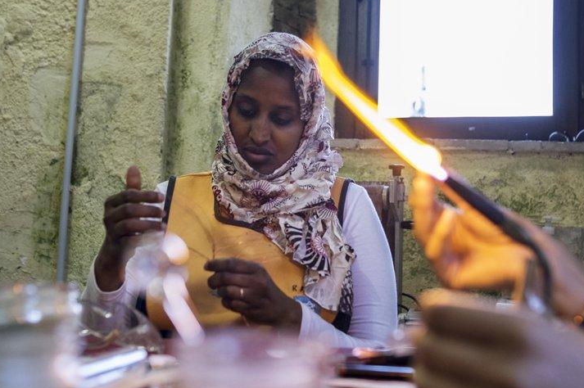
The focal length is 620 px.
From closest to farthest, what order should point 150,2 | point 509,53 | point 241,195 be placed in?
point 241,195 → point 150,2 → point 509,53

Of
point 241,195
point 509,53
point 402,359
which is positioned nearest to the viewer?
point 402,359

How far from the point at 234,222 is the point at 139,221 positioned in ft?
1.79

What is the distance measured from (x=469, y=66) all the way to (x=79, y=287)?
90.6 inches

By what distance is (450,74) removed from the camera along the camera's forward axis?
134 inches

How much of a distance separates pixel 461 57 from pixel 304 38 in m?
0.87

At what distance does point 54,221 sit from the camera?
2.84 m

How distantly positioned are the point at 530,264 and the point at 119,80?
8.12ft

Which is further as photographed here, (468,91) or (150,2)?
(468,91)

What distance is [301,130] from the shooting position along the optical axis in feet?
7.00

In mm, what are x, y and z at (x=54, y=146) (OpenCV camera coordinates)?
(-1079, -214, 2852)

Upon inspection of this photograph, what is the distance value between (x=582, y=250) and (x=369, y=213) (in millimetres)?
1339

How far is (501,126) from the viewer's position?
3.31m

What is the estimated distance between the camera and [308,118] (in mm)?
2127

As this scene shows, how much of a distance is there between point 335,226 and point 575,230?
57.8 inches

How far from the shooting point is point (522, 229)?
65 centimetres

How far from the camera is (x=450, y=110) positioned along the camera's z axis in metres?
3.41

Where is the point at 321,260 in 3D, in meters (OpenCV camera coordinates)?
(0.09, 0.21, 1.92)

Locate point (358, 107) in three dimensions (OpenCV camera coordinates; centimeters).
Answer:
(11, -14, 98)

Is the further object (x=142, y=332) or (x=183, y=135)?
(x=183, y=135)

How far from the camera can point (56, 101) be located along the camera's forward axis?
286 centimetres

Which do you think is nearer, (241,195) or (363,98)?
(363,98)

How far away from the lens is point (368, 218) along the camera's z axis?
6.88 feet
